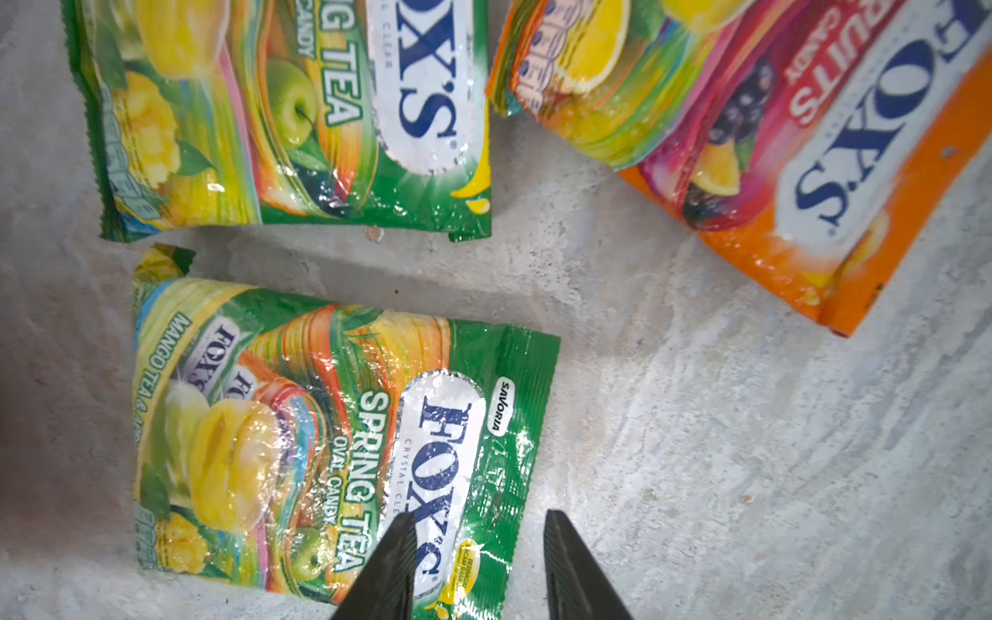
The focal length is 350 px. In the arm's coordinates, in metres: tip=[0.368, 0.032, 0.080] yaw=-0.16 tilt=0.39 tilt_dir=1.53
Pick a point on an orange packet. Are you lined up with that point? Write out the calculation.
Orange packet: pixel (778, 134)
Where the gripper would land: (479, 452)
Error right in the picture ≈ 0.098 m
Error up in the picture ≈ 0.109 m
Picture right, in the arm's axes = (cos(yaw), sin(yaw)) = (cos(-0.16), sin(-0.16)) = (0.987, -0.159)
Picture up, in the arm's axes = (-sin(yaw), cos(yaw)) = (0.159, 0.987)
Move = error right × picture right + error up × picture up = 0.098 × (0.987, -0.159) + 0.109 × (0.159, 0.987) = (0.114, 0.092) m
Target = tip + move = (0.368, 0.032) + (0.114, 0.092) = (0.482, 0.124) m
Distance to move = √(0.114² + 0.092²) = 0.146 m
Lined up (within 0.02 m)? 0.146 ≥ 0.02, so no
